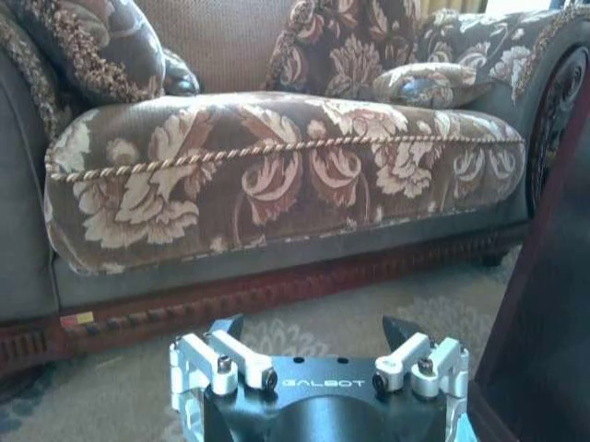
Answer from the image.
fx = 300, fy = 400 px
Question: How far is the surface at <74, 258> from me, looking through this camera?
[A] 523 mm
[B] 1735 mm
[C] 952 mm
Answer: A

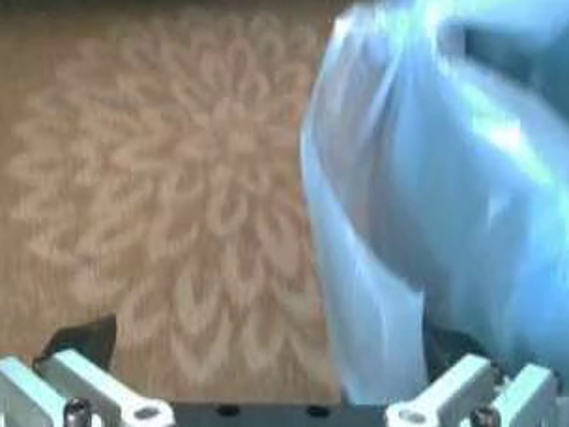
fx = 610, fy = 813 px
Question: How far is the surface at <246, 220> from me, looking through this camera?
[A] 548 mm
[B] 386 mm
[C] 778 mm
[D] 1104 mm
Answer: A

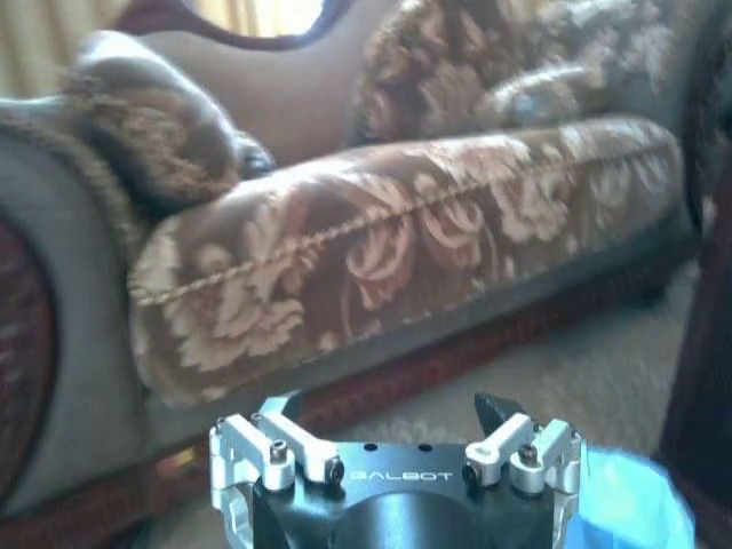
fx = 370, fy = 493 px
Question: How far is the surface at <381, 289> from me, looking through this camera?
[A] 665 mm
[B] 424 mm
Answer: A

